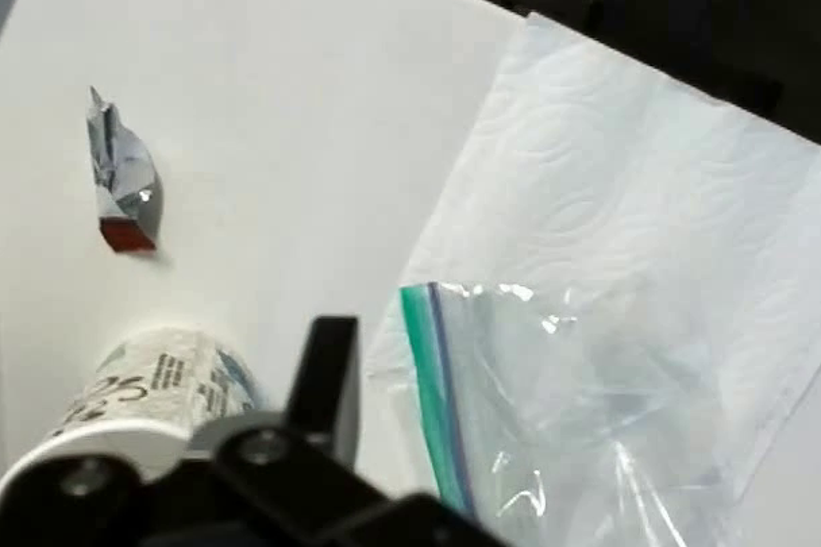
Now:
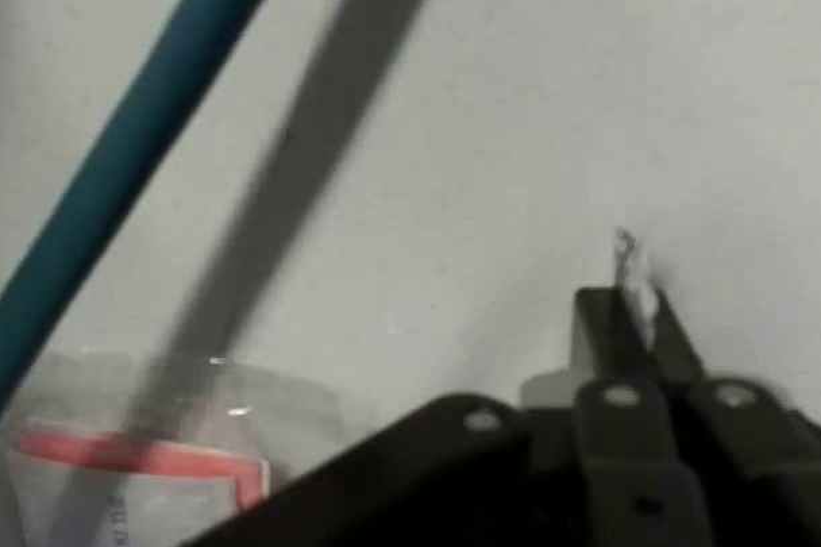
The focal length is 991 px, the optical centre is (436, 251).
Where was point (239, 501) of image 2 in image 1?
out of view
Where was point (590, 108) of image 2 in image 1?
[82, 77]
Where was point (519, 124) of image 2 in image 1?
[50, 83]
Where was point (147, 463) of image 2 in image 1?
out of view
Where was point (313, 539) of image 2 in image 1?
on the gripper
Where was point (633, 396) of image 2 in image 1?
on the gripper
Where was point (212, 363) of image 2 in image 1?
out of view
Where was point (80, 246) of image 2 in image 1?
out of view
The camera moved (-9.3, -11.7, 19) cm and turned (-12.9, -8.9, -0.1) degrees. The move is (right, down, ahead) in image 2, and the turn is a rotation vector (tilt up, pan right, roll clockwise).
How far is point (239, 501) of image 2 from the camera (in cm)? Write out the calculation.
In image 1: out of view, so can't triangulate
Depth ≈ 17.6 cm
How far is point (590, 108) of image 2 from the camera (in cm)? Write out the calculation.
In image 1: (82, 77)
Lens distortion: small
Corrected for the turn = (82, 77) rotated by (12.9, 8.9, 0.1) degrees = (231, -154)
Parallax in x = 231 − 590 = -359 px
Pixels from centre = 231 − 436 = -205 px
Depth = (focal length × move right − pixels from centre × move ahead) / parallax = (991 × (-9.3) − (-205) × 19) / (-359) = (-9216.3 − (-3895)) / (-359) = -5321.3 / (-359) = 14.8 cm
